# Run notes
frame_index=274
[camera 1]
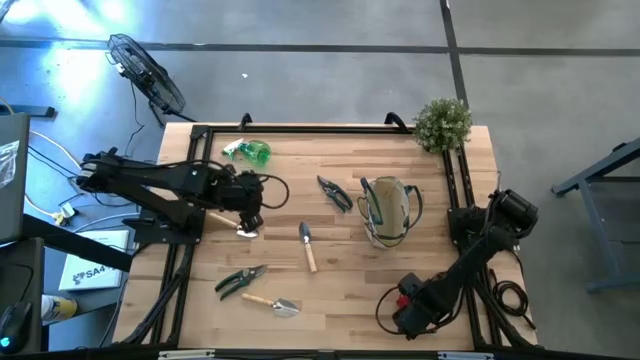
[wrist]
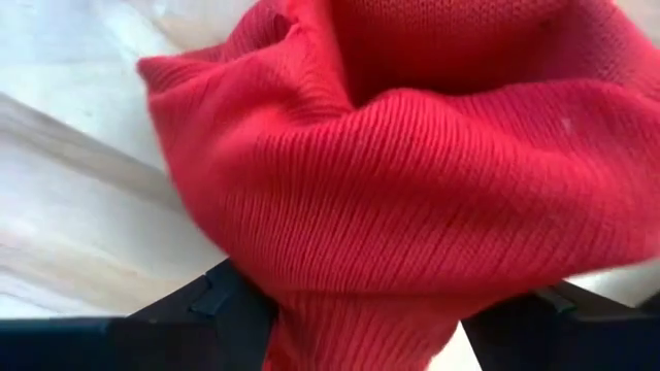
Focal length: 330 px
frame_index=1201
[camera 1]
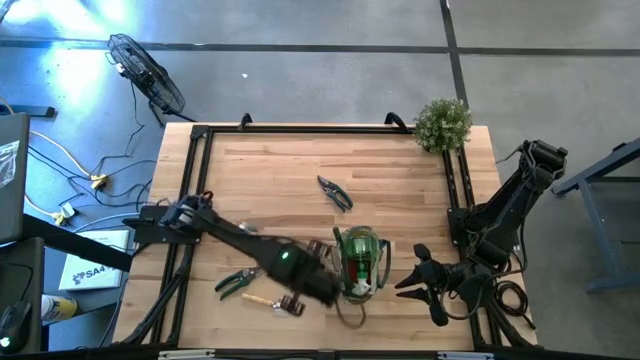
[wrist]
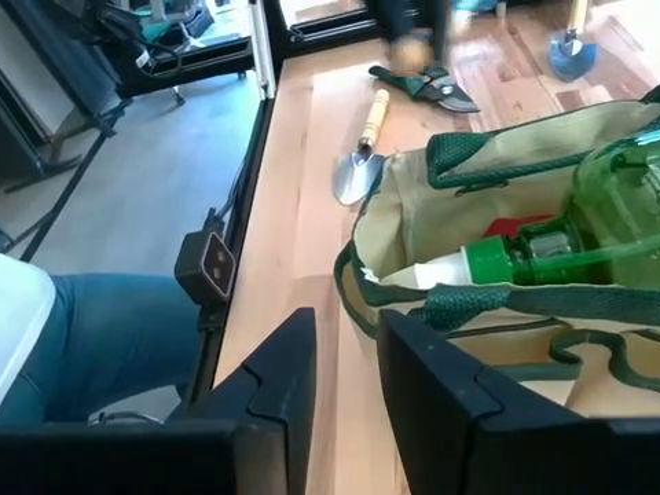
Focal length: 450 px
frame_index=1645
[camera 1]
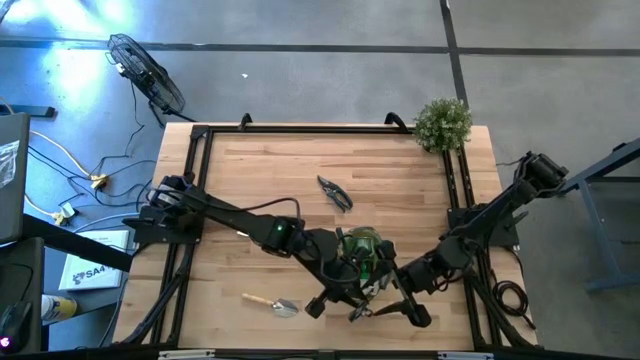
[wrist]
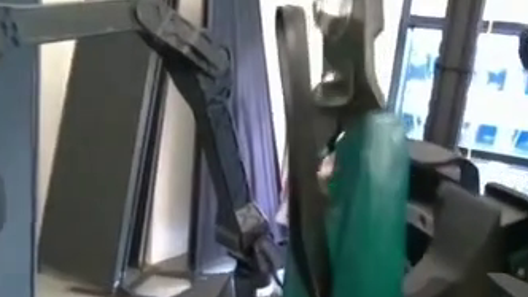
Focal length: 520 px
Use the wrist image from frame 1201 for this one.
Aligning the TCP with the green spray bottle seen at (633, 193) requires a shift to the right.
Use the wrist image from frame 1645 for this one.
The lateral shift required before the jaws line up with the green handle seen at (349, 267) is 0.3 centimetres to the left.
